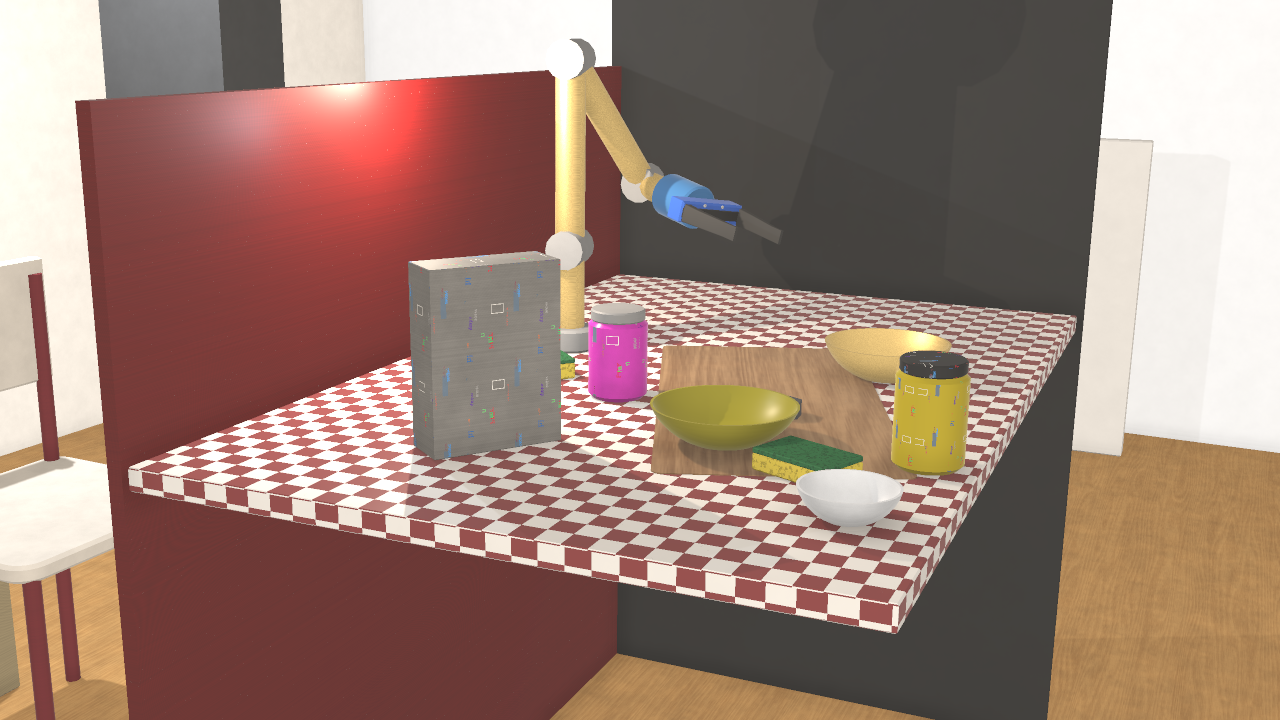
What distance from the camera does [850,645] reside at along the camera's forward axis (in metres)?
2.65

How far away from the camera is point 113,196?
1447 millimetres

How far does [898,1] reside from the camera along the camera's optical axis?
7.704 ft

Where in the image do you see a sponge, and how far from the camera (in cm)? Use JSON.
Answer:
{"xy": [800, 458], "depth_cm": 147.9}

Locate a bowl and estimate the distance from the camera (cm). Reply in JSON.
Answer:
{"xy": [849, 491], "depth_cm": 141.4}

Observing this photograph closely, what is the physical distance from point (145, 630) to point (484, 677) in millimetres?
861

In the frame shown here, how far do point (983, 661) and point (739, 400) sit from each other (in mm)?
1124

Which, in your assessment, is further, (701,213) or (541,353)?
(701,213)

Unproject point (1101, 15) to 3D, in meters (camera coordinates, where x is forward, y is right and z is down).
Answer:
(2.224, 0.749, -0.559)

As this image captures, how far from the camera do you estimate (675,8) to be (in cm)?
251.1

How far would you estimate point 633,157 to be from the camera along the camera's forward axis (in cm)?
211.0

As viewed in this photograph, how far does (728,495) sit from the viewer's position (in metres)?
1.44

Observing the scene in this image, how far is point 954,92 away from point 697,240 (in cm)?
54.8

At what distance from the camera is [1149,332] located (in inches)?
171.51

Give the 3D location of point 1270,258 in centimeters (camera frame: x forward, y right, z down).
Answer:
(415.7, 191.2, -30.8)

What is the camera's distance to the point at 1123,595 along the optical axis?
125.58 inches

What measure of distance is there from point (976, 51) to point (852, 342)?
0.65 metres

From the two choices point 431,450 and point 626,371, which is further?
point 626,371

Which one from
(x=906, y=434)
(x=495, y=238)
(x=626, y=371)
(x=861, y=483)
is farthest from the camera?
(x=495, y=238)
